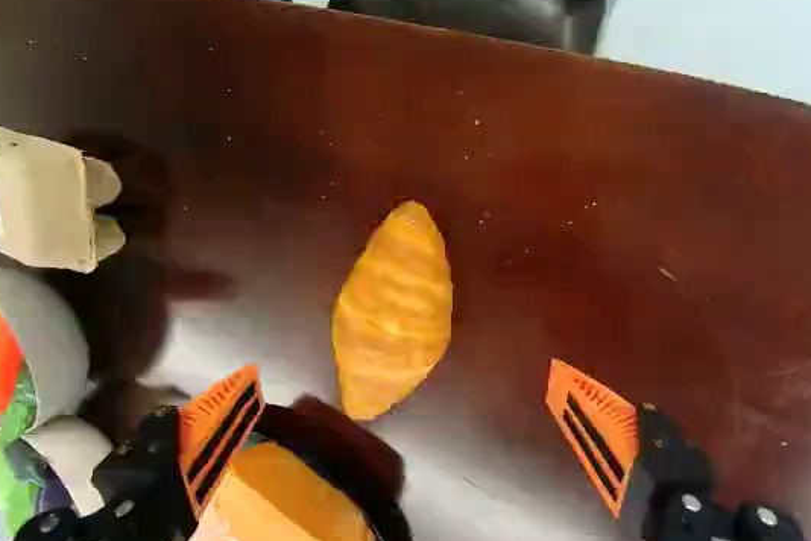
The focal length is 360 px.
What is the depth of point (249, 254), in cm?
27.2
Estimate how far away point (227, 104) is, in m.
0.244
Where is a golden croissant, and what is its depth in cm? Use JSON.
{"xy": [392, 315], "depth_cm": 19.3}
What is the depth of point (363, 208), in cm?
22.9
